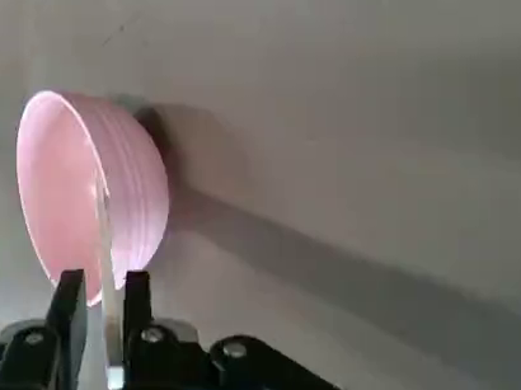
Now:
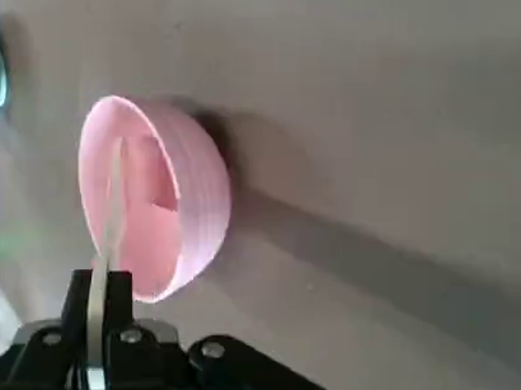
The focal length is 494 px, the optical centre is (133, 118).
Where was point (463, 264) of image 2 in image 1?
[392, 253]
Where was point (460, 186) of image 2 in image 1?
[386, 171]
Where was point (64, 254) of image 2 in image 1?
[20, 265]
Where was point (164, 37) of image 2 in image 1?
[104, 34]
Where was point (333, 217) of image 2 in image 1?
[269, 211]
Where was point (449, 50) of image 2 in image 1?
[370, 30]
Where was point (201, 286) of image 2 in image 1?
hidden
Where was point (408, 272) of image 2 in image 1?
[341, 264]
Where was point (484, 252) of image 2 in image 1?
[411, 238]
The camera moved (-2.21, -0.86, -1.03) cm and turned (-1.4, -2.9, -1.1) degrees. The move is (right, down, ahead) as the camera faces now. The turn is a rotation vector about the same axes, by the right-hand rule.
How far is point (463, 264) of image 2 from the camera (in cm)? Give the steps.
In image 1: (392, 253)
Lens distortion: small
Without the rotation = (392, 253) rotated by (1.4, 2.9, 1.1) degrees = (420, 249)
Disparity in x = 420 − 463 = -43 px
Pixels from centre = 420 − 133 = 287 px
Depth = (focal length × move right − pixels from centre × move ahead) / disparity = (494 × (-2.21) − 287 × (-1.03)) / (-43) = (-1091.74 − (-295.61)) / (-43) = -796.13 / (-43) = 18.5 cm
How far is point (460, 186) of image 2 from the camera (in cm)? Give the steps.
In image 1: (386, 171)
Lens distortion: small
Without the rotation = (386, 171) rotated by (1.4, 2.9, 1.1) degrees = (417, 165)
Disparity in x = 417 − 460 = -43 px
Pixels from centre = 417 − 133 = 284 px
Depth = (focal length × move right − pixels from centre × move ahead) / disparity = (494 × (-2.21) − 284 × (-1.03)) / (-43) = (-1091.74 − (-292.52)) / (-43) = -799.22 / (-43) = 18.6 cm
